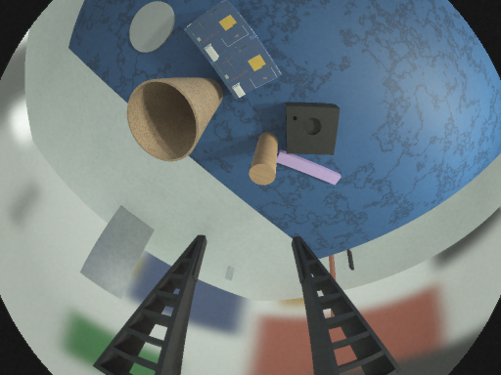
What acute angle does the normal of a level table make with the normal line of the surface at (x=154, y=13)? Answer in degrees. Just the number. 0
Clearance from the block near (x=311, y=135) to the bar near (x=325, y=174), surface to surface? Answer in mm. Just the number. 9
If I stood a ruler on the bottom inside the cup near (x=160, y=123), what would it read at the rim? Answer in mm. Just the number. 117
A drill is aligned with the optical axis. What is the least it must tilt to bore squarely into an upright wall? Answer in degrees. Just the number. 47
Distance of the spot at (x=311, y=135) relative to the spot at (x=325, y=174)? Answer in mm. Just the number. 88
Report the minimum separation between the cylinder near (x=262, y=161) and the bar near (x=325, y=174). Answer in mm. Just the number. 9
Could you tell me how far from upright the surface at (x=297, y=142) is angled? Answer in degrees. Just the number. 90
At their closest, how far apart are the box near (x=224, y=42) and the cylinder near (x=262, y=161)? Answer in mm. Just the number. 70
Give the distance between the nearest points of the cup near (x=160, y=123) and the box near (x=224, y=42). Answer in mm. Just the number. 15
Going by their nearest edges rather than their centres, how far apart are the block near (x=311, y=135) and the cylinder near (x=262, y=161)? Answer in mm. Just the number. 14
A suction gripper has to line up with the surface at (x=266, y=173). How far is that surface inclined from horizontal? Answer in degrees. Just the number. 0
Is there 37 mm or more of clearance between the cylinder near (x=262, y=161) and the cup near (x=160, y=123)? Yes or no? yes
